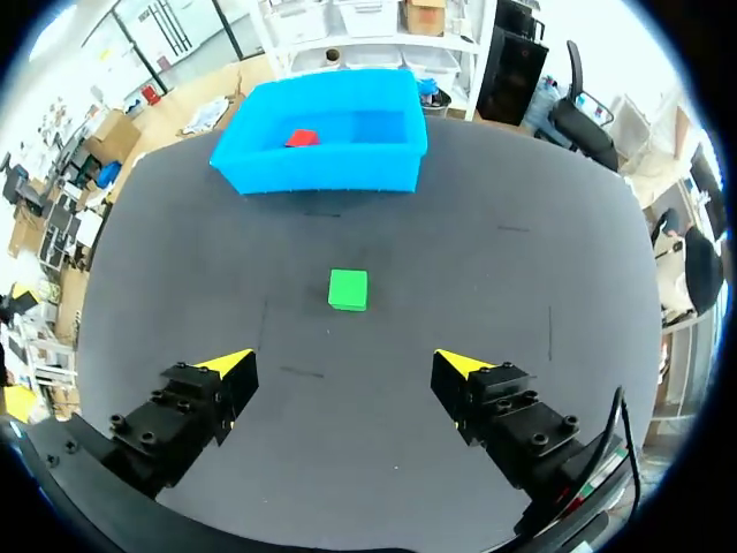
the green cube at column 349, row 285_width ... 29 millimetres
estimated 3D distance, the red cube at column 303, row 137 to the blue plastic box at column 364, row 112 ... 110 millimetres
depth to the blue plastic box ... 298 millimetres
